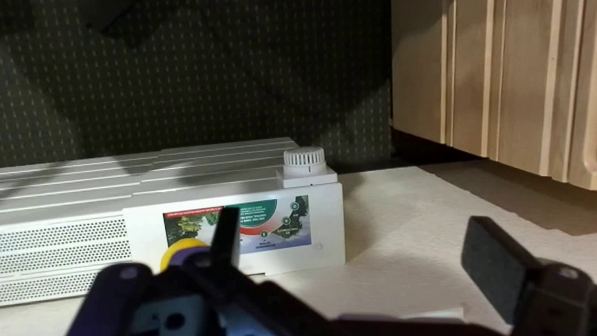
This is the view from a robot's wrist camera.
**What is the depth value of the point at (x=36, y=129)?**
About 41.2 in.

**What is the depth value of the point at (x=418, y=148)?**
About 47.0 in.

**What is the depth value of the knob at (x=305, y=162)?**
About 22.2 in.

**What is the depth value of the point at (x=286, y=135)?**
About 44.6 in.

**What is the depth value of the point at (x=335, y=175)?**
About 22.8 in.

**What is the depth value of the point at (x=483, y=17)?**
About 26.9 in.

